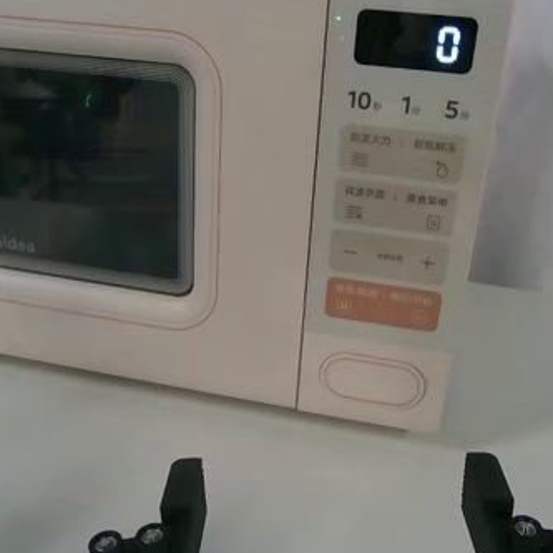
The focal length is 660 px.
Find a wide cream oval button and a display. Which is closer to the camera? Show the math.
Wide cream oval button: at (361, 377), depth: about 35.7 cm
Display: at (424, 42), depth: about 28.8 cm
Comparison: 28.8 < 35.7
Answer: display
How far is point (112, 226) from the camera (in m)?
0.363
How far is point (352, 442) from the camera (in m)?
0.374
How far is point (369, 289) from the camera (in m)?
0.337
